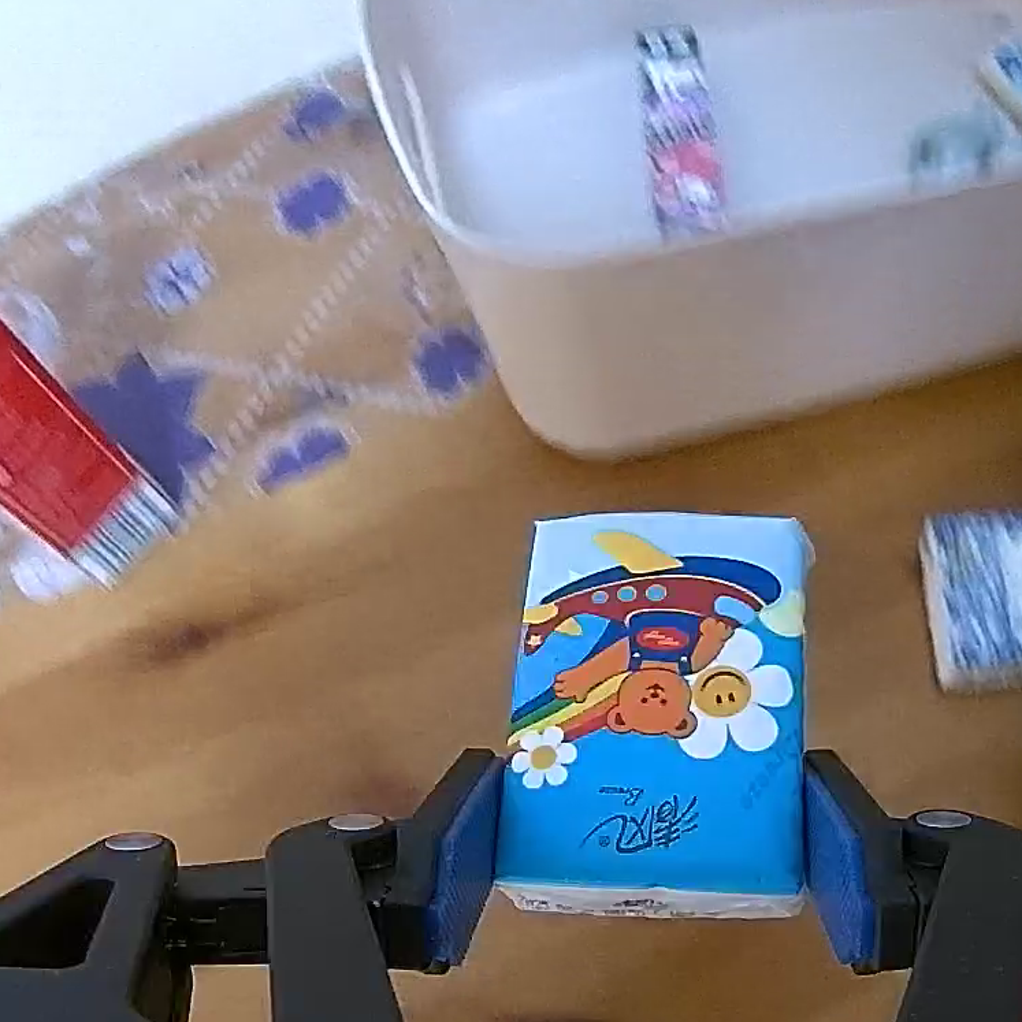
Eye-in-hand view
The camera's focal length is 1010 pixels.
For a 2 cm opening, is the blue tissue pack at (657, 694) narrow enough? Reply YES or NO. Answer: NO
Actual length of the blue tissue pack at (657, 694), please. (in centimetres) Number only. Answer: 5.8
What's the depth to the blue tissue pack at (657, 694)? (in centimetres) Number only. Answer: 13.7
